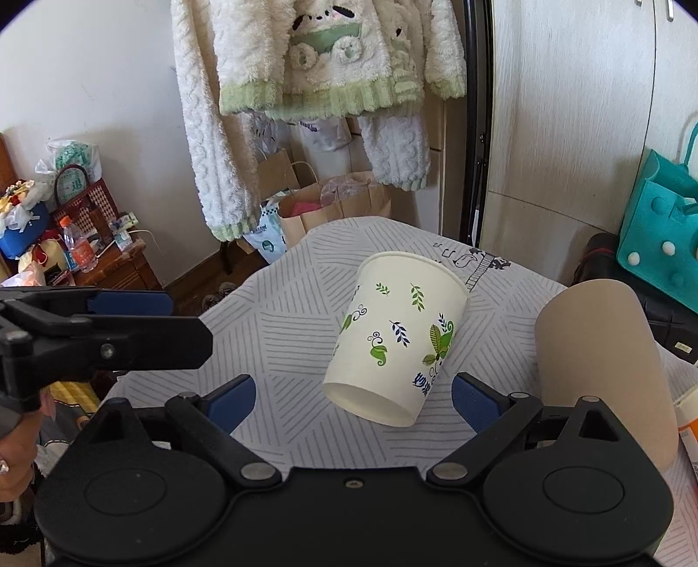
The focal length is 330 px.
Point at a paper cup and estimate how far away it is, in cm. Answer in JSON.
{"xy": [403, 315], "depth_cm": 15.9}
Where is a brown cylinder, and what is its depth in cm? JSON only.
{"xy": [594, 341], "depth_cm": 12.3}
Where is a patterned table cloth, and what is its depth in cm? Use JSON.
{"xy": [275, 329], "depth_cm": 23.6}
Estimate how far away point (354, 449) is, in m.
0.169
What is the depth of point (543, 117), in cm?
51.2
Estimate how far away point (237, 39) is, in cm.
31.1
